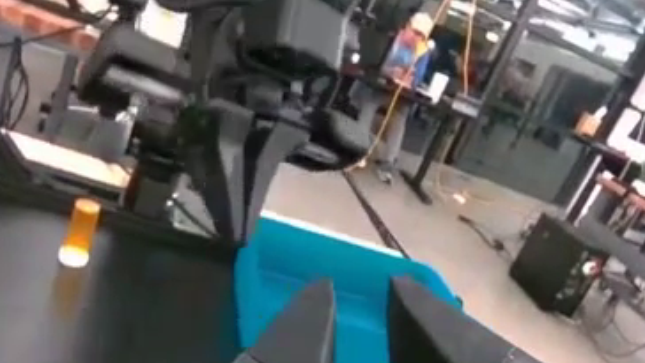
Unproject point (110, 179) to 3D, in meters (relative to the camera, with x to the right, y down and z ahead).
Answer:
(-0.261, -0.002, 0.707)

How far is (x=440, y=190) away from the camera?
5.127 meters

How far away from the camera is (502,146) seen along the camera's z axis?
5307 millimetres

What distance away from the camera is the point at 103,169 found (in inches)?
29.08

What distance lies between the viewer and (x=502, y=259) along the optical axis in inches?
158.64

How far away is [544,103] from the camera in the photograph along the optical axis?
17.108 feet

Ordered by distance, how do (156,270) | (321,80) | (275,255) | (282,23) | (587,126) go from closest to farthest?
(282,23) → (321,80) → (156,270) → (275,255) → (587,126)

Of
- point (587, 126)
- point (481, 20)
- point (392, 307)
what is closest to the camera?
point (392, 307)

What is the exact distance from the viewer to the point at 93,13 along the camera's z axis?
5.421 ft

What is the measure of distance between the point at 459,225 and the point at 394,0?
190.6cm

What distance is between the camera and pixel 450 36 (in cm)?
493.1

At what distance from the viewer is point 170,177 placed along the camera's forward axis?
0.649 metres

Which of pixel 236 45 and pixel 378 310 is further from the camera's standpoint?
pixel 378 310

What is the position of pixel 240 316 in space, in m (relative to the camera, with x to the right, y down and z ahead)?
(-0.081, 0.132, 0.559)

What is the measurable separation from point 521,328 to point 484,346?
3217mm

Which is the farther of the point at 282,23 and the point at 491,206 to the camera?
the point at 491,206

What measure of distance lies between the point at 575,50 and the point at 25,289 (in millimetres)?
5383

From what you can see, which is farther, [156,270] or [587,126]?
[587,126]

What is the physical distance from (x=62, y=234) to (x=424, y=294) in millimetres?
573

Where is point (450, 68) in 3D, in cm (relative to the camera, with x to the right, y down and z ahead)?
(108.8, -95.7, 495.3)

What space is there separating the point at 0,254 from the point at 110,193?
176 millimetres

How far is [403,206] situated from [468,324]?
425.8 centimetres

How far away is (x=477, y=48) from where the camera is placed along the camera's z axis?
4.998 meters
